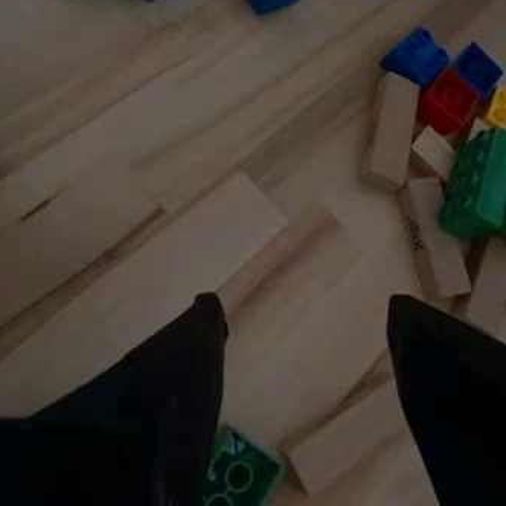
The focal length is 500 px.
Does moving the tan wooden block at x=393, y=115 a short way to the left in the image take it farther from the green brick at x=471, y=214?
yes
Which direction, right or left, must x grow across the image so that the green brick at x=471, y=214 gets a larger x than the tan wooden block at x=393, y=115?
right
